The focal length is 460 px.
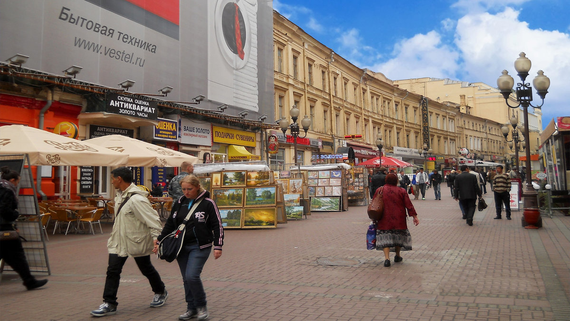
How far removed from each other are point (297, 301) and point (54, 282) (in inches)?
146

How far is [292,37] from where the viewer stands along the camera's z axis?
1239 inches

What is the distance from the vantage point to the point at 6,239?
6.07m

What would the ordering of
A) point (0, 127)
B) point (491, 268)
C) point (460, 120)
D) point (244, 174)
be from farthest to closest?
1. point (460, 120)
2. point (244, 174)
3. point (0, 127)
4. point (491, 268)

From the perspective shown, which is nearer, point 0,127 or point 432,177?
point 0,127

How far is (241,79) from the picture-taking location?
979 inches

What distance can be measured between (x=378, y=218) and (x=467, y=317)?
317cm

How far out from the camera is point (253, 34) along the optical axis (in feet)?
85.8

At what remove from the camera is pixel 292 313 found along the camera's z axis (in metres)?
5.07

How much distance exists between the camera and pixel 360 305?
5.33 meters

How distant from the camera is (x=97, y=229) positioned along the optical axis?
44.8 ft

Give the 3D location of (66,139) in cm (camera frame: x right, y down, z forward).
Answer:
(-532, -52, 1124)

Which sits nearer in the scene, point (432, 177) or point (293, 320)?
point (293, 320)

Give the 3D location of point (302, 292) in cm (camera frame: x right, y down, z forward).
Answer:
(23, 171, 603)

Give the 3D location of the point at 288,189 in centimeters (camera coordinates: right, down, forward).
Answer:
(13, 107, 1731)

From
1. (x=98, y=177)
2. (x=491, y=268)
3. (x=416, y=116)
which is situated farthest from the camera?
(x=416, y=116)

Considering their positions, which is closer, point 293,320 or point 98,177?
point 293,320

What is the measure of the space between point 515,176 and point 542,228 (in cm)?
1490

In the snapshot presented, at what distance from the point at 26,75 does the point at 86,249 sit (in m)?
6.54

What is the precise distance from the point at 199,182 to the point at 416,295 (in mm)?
3021

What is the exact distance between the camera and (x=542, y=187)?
1928 cm

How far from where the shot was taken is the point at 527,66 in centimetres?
1293

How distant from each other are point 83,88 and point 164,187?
6.22 metres
